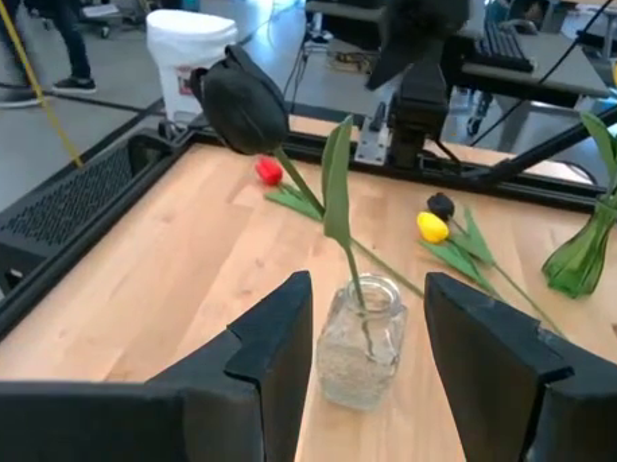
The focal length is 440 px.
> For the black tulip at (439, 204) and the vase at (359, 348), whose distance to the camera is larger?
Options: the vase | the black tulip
the black tulip
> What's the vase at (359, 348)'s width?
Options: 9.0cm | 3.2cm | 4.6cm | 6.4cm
6.4cm
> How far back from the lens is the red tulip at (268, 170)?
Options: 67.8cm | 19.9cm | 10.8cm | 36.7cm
67.8cm
